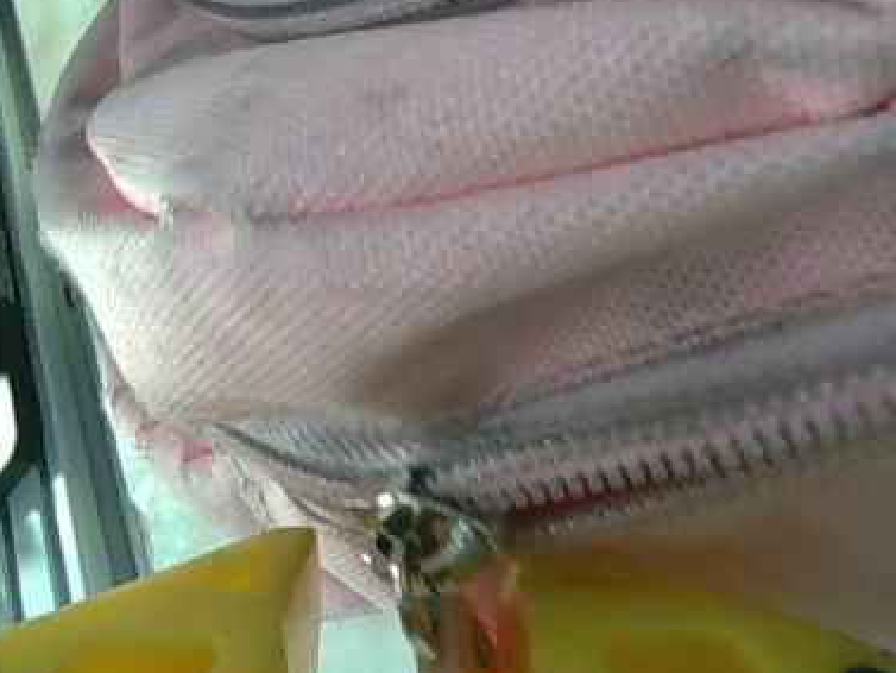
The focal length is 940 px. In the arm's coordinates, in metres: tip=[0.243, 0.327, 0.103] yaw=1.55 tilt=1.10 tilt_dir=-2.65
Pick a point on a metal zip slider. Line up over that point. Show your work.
Metal zip slider: at (436, 550)
Where the gripper would land: (788, 603)
Error right in the image: about 0.012 m, ignoring height (the point only appears left of the landing spot because of the viewpoint)
Error up in the image: about 0.000 m
Image right, in the arm's axes = (cos(yaw), sin(yaw)) = (cos(1.55), sin(1.55)) = (0.021, 1.000)
Image up, in the arm's axes = (-sin(yaw), cos(yaw)) = (-1.000, 0.021)
Move = error right * image right + error up * image up = 0.012 * (0.021, 1.000) + 0.000 * (-1.000, 0.021) = (0.000, 0.012) m
New position = tip + move = (0.243, 0.327) + (0.000, 0.012) = (0.243, 0.339) m
Distance to move = sqrt(0.000^2 + 0.012^2) = 0.012 m
Lined up to begin with (within 0.02 m)? 0.012 < 0.02, so yes
